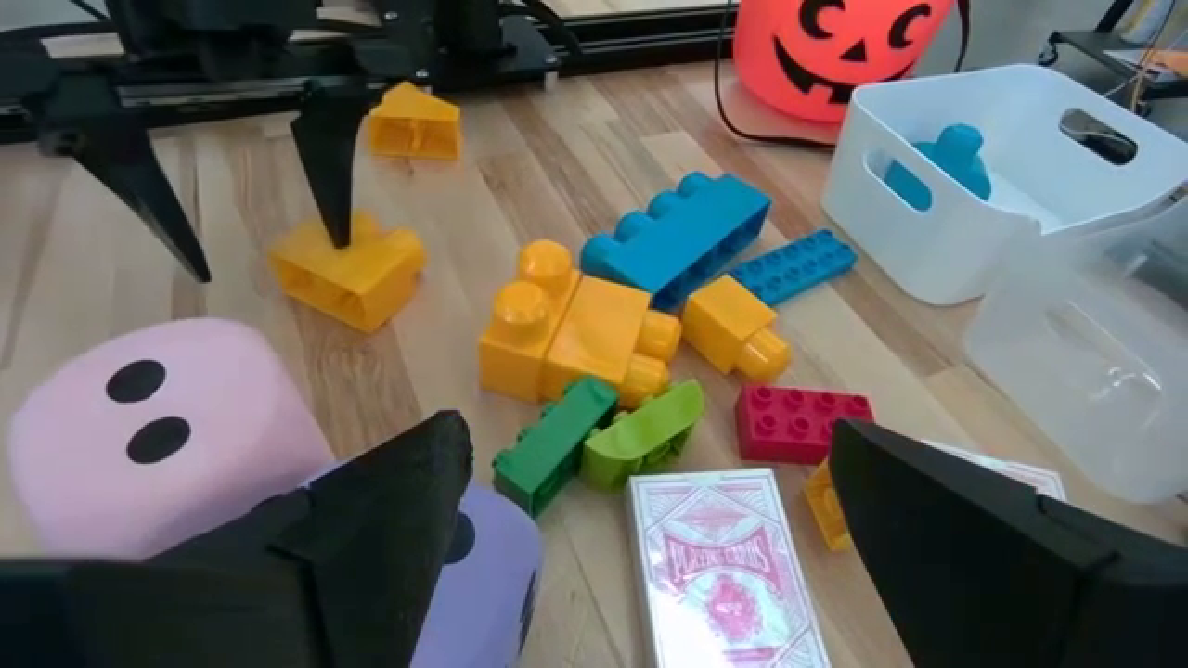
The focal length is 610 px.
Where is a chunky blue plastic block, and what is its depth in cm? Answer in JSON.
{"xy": [674, 244], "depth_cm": 34.9}
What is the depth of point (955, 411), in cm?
32.9
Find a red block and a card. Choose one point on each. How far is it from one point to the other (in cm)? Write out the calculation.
Red block: pixel (786, 416), depth ~ 29.2 cm
Card: pixel (724, 590), depth ~ 23.5 cm
Difference across the image ~ 7.4 cm
Depth difference = 29.2 - 23.5 = 5.7 cm
Distance = sqrt(difference across the image**2 + depth difference**2) = sqrt(7.4**2 + 5.7**2) = 9.3 cm
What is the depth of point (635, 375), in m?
0.29
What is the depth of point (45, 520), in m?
0.17
